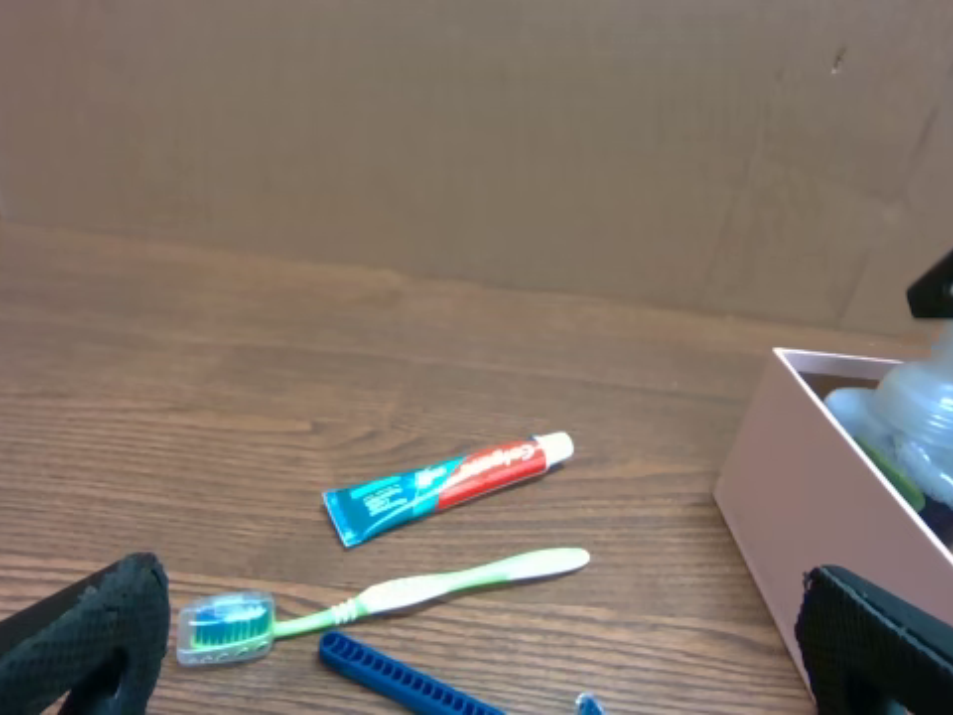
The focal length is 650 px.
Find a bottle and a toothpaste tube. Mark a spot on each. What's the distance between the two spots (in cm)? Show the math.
Bottle: at (916, 420), depth ≈ 27.1 cm
Toothpaste tube: at (396, 499), depth ≈ 33.3 cm
Difference in the image plane ≈ 23.4 cm
Depth difference = 33.3 − 27.1 = 6.2 cm
Distance = √(difference in the image plane² + depth difference²) = √(23.4² + 6.2²) = 24.2 cm
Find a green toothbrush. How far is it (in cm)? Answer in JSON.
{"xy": [229, 626], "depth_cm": 24.9}
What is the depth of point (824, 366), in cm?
34.2
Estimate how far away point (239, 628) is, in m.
0.25
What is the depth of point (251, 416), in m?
0.39
